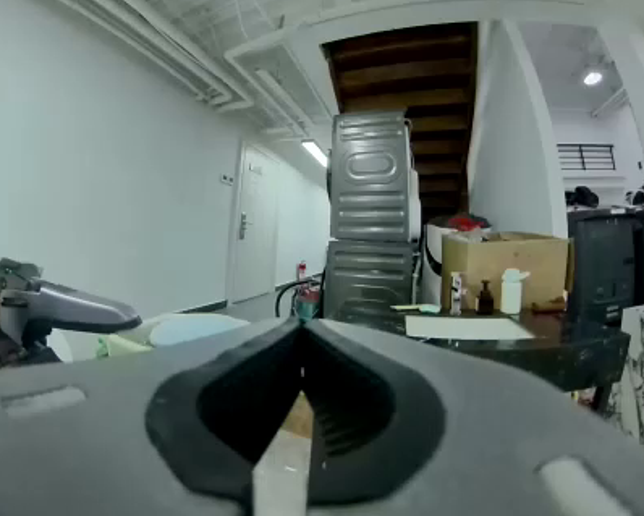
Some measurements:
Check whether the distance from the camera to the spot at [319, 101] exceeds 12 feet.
no
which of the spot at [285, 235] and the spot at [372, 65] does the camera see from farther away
the spot at [285, 235]
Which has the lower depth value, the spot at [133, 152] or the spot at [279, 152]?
the spot at [133, 152]
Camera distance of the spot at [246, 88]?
6.9 feet
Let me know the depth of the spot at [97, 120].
4.0 feet
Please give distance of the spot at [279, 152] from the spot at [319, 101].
4.8 feet
